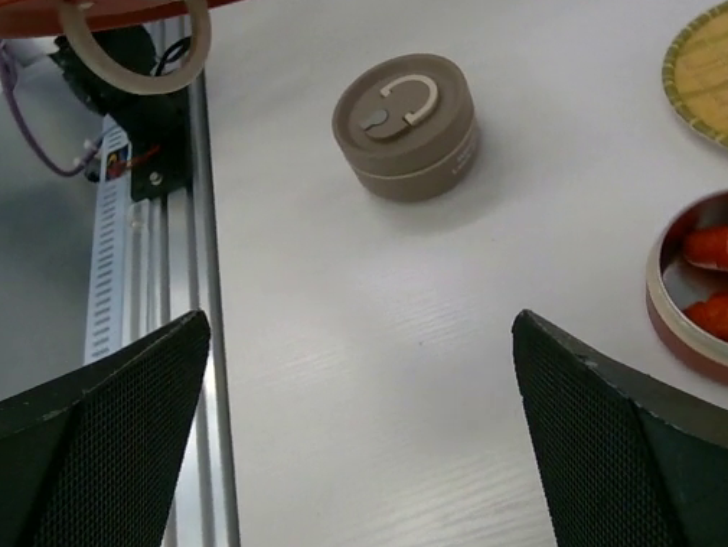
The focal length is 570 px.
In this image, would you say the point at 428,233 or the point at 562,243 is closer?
the point at 562,243

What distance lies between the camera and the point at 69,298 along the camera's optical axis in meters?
0.556

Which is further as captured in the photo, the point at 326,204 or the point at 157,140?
the point at 157,140

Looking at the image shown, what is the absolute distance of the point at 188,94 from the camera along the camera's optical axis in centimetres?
66.2

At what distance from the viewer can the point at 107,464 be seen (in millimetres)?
95

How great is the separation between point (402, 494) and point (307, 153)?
32.8cm

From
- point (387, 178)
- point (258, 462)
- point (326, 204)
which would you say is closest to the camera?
point (258, 462)

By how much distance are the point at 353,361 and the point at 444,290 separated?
8.6 centimetres

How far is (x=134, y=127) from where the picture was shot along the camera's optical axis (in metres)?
0.601

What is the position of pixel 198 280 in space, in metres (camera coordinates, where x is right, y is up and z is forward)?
(-0.150, -0.006, 0.514)

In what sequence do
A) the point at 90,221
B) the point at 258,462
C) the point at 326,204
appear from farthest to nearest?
1. the point at 90,221
2. the point at 326,204
3. the point at 258,462

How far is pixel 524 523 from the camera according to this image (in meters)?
0.334

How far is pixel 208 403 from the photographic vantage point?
1.461ft

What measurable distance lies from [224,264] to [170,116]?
0.207 meters

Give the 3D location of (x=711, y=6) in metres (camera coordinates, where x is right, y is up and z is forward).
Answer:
(0.302, 0.232, 0.475)

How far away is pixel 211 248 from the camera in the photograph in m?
0.530

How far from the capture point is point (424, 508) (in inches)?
14.04

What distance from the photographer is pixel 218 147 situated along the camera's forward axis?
0.602 meters

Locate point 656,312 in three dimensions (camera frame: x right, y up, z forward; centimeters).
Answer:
(17.4, -2.3, 33.4)

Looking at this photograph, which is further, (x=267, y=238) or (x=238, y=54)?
(x=238, y=54)

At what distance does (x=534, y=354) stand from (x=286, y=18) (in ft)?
2.168

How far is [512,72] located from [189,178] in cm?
33.9

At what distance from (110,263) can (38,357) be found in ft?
0.353
